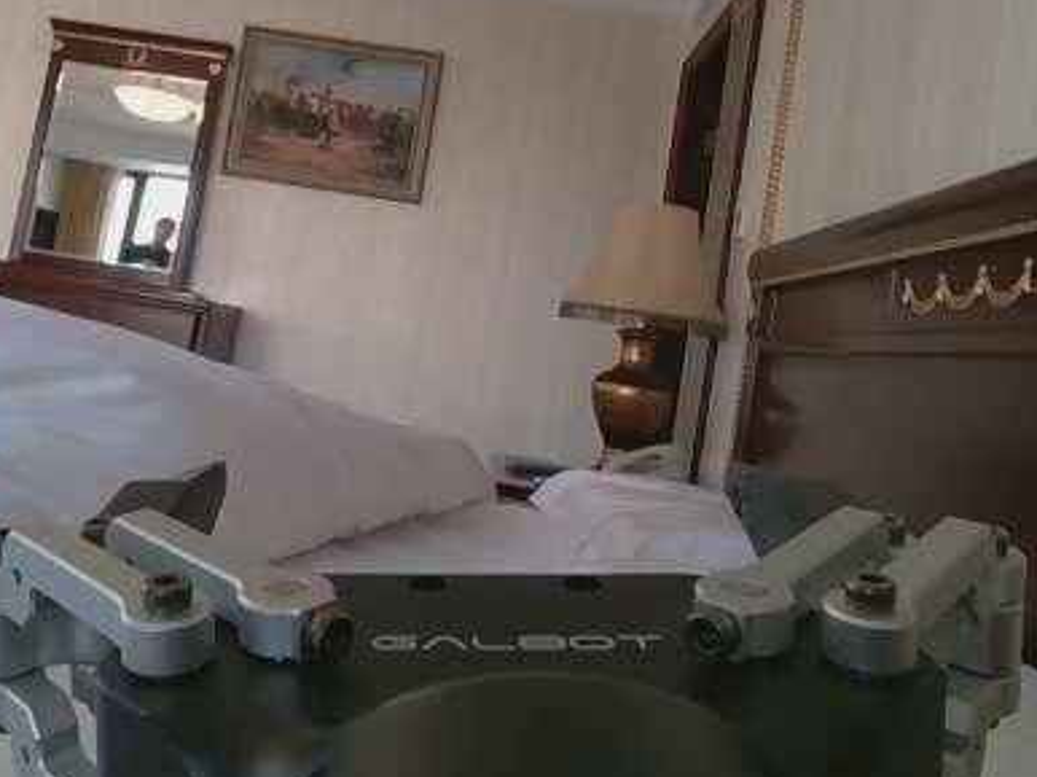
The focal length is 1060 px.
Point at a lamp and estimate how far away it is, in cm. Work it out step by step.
Pixel: (640, 286)
Endpoints: (615, 213), (669, 427)
Span in the image = √((669 − 615)² + (427 − 213)²) = 221 px
True span ≈ 56.4 cm
Distance from the camera = focal length × true span / span in the image = 1060 × 56.4 / 221 = 270.5 cm
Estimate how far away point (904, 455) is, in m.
1.424
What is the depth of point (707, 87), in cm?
383.3
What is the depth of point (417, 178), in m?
4.039
